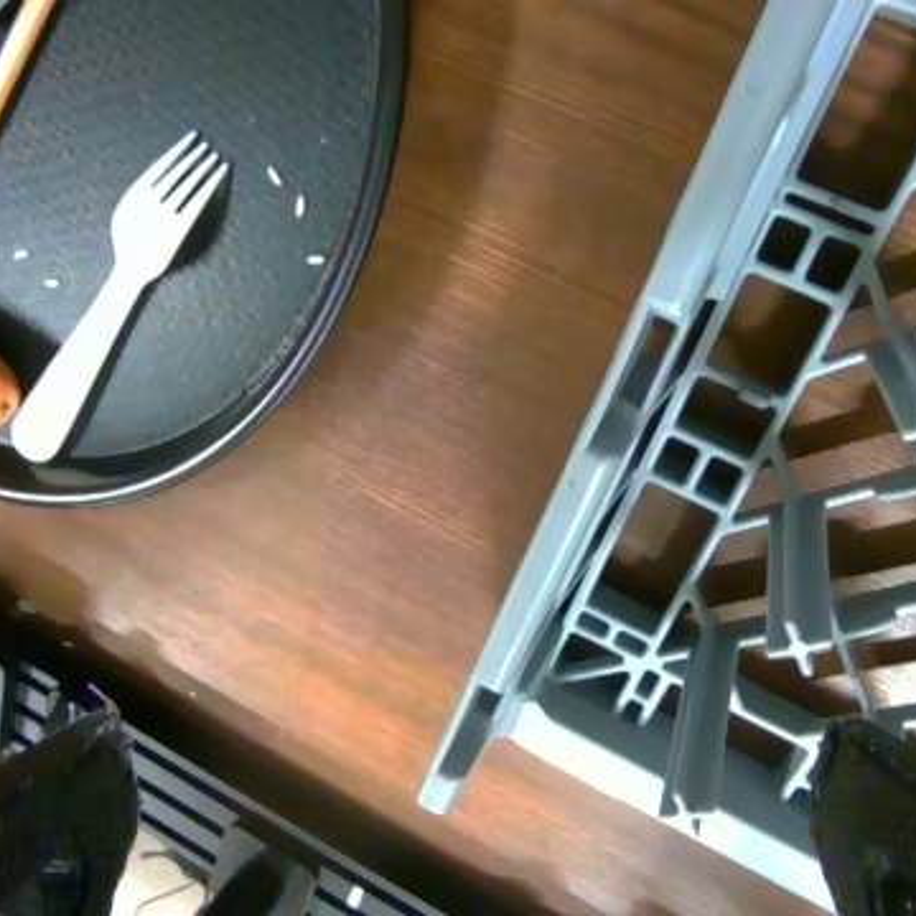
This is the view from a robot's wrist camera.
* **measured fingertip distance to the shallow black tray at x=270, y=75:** 9.5 in
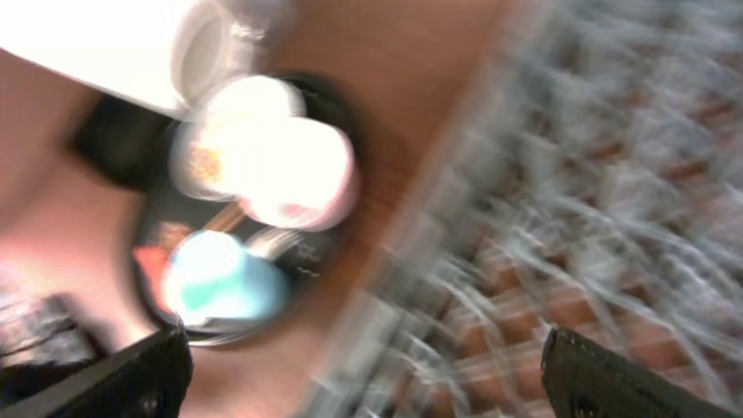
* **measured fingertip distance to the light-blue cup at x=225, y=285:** 10.0 in
